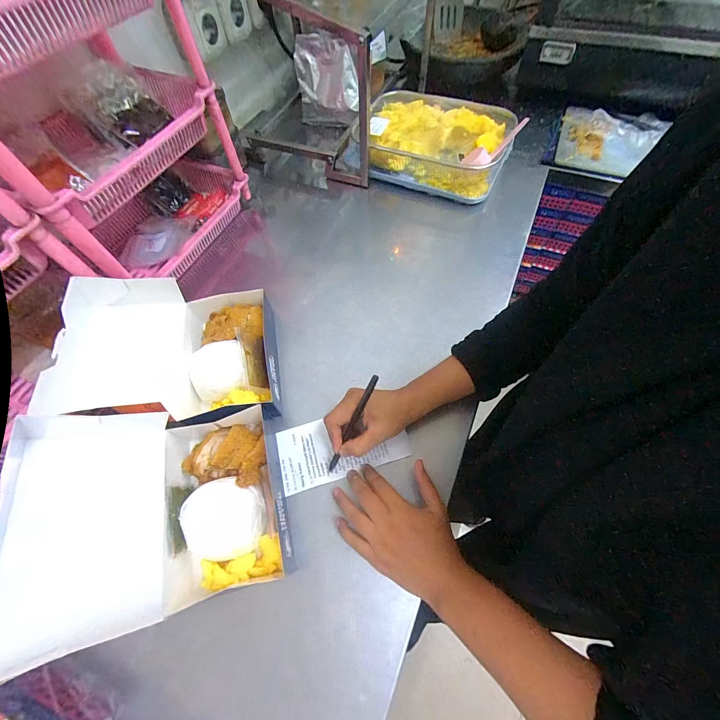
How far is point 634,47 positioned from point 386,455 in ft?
3.089

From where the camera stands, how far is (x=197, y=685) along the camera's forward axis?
0.307m

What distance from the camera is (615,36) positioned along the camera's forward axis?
614mm

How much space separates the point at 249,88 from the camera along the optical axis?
75.8cm

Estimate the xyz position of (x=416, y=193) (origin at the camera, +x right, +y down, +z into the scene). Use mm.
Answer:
(113, -333, 622)

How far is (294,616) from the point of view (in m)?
0.322

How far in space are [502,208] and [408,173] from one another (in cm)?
19.8

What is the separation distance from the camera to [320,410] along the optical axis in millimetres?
419

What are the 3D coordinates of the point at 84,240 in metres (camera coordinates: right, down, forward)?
(-0.334, -0.145, 0.376)

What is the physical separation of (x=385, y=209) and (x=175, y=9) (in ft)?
1.329

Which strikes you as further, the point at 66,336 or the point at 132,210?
the point at 132,210

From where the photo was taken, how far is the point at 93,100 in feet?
1.448

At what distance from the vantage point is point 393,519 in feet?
1.020

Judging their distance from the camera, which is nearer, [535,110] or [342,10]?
[342,10]

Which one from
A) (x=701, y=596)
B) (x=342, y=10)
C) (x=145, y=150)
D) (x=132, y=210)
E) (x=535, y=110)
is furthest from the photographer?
(x=535, y=110)

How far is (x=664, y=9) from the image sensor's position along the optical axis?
2.162 feet

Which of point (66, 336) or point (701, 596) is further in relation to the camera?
point (66, 336)

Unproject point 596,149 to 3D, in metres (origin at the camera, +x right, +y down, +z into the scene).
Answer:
(0.487, -0.434, 0.638)

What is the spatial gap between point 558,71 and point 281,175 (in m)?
0.659

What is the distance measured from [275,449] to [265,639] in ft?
0.625

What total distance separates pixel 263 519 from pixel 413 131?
0.732 m

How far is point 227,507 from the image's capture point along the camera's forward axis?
0.326 m

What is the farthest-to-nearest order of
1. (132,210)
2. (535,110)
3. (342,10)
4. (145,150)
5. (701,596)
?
(535,110), (342,10), (132,210), (145,150), (701,596)
